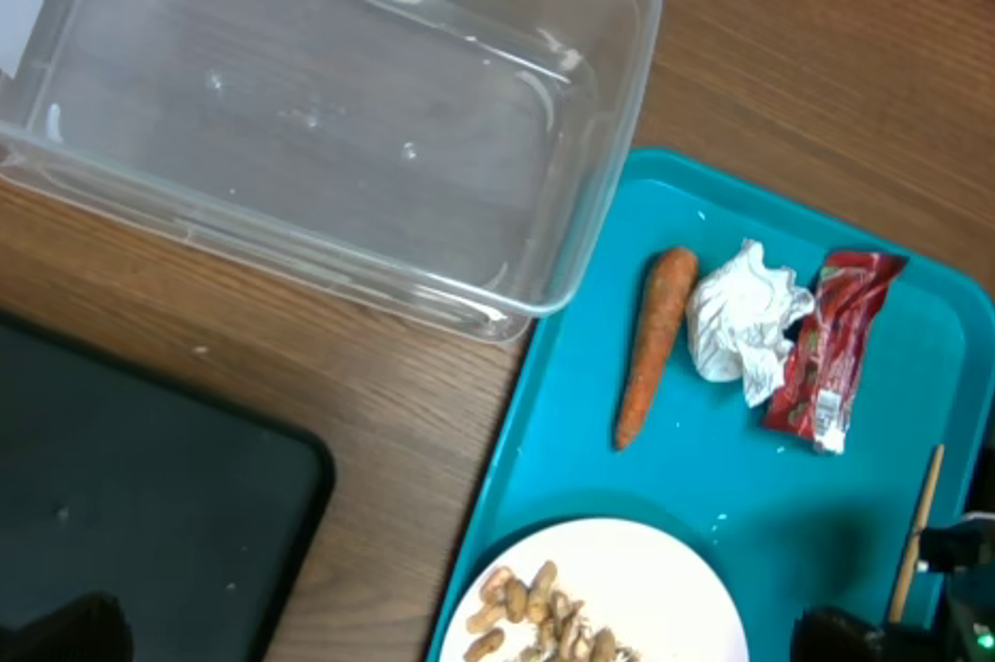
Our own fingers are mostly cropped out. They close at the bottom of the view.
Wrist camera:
From the end effector fingertips to the orange carrot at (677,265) it is 35.5 cm.
I need to move sideways to line up with the red wrapper, and the move is 21.4 cm right.
The approach-axis offset between the TCP and the red wrapper is 30.5 cm.
